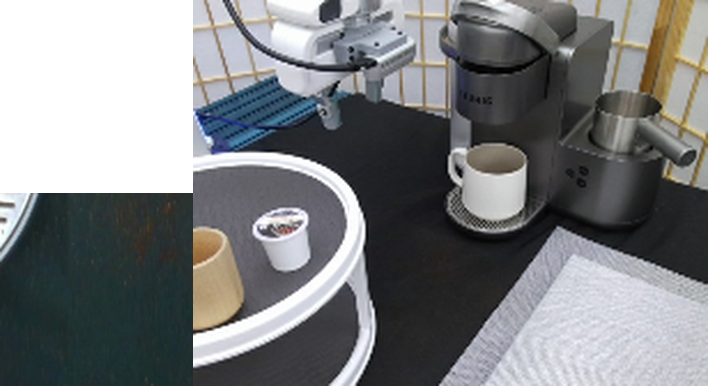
(1) What's the camera's distance to point x=104, y=262 (cm)?
Solution: 28.9 cm.
(2) What depth does the camera see point x=119, y=379 at (cm)?
Solution: 28.7 cm.
(3) Quick one: depth of point x=60, y=264 (cm)?
Solution: 28.9 cm.
(4) In this picture, how far from the camera is point x=115, y=381 (cm)?
Solution: 28.7 cm.
